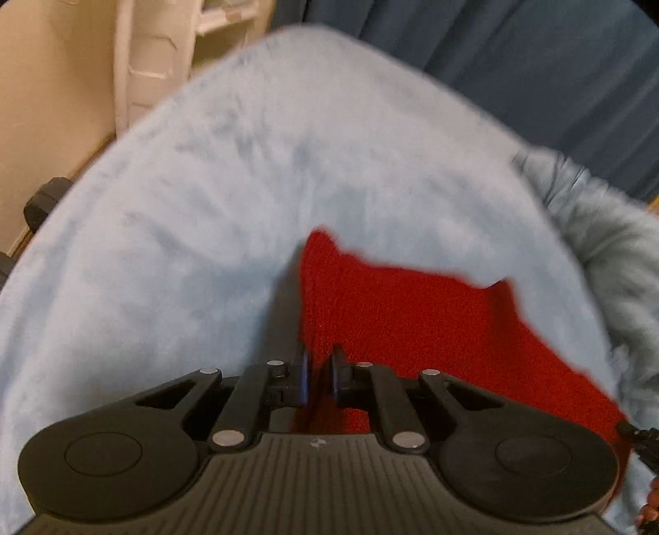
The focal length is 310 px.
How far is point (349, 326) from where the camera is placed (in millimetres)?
217

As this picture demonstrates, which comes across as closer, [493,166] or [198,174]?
[198,174]

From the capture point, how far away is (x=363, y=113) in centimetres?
50.8

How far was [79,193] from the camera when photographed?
22.1 centimetres

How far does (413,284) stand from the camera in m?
0.265

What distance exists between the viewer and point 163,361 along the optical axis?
0.183m

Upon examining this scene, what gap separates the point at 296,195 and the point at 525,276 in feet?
1.286

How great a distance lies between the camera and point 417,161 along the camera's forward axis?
1.554 ft

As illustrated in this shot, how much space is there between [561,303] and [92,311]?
679 millimetres

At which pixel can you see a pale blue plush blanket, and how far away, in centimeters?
(205,230), 25.0 centimeters

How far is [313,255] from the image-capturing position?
9.64 inches

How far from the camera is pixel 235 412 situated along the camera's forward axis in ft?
0.229

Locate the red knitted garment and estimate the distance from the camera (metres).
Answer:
(412, 320), 0.242 metres

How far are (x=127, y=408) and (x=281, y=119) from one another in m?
0.413

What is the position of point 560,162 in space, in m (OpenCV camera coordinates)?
(0.728, -0.342, 0.673)

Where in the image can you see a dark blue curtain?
[556, 74]

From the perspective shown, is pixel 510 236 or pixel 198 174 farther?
pixel 510 236

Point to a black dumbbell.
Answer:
(43,205)

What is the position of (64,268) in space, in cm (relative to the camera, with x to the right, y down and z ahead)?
(-20.9, -0.4, 18.2)

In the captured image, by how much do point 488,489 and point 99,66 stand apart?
3.214 feet

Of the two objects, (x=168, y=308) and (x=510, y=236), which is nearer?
(x=168, y=308)
